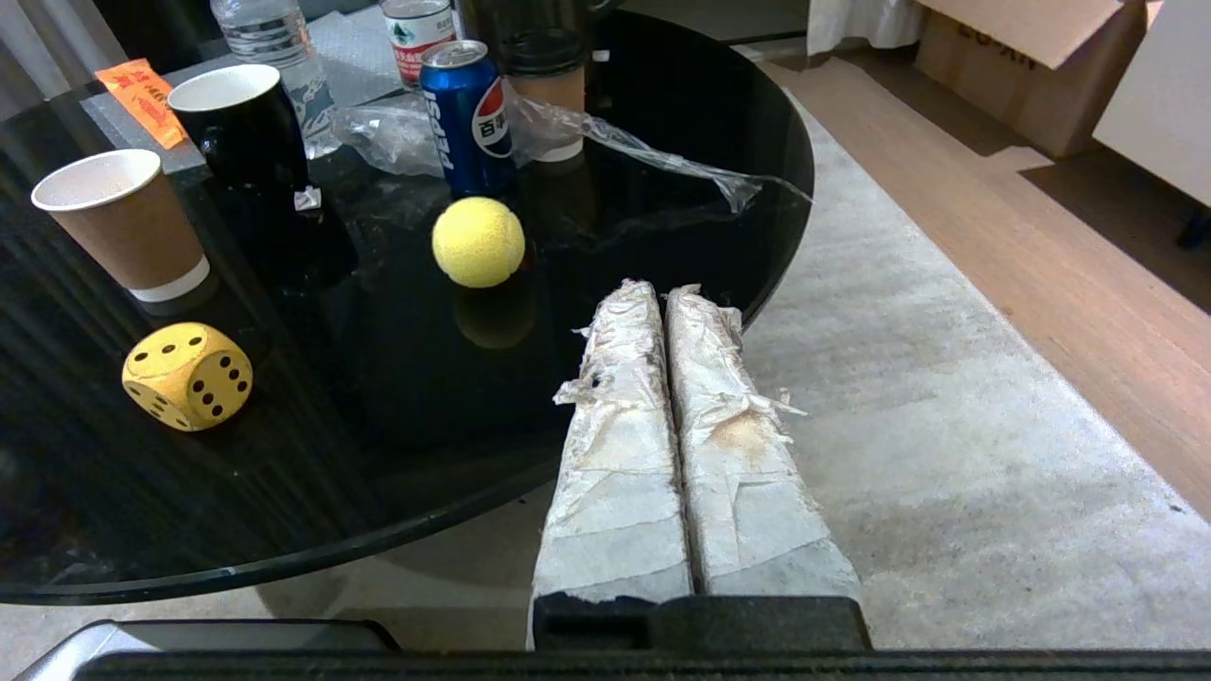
<question>Planning a pinch grasp on the pale yellow die: how wide is it? No need to be exact. Reply in plain English.</question>
<answer>Edge to edge, the pale yellow die spans 7 cm.</answer>
<question>What's the z-distance of the pale yellow die from the camera? No need to be exact. Reply in plain English.</question>
<answer>The distance from the camera to the pale yellow die comes out to 35 cm.</answer>
